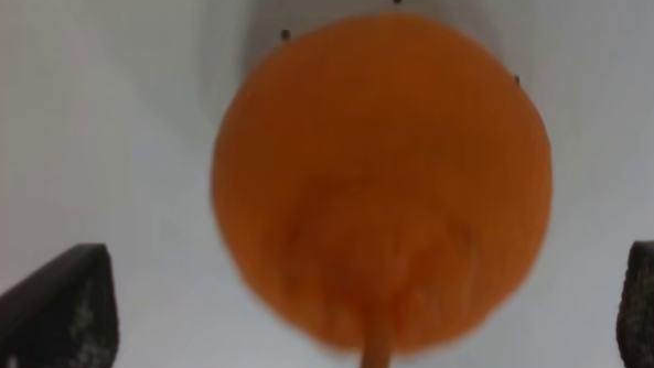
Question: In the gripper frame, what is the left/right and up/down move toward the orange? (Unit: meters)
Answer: 0.004 meters right and 0.010 meters up

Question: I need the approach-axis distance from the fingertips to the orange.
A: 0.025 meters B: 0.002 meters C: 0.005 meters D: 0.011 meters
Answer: A

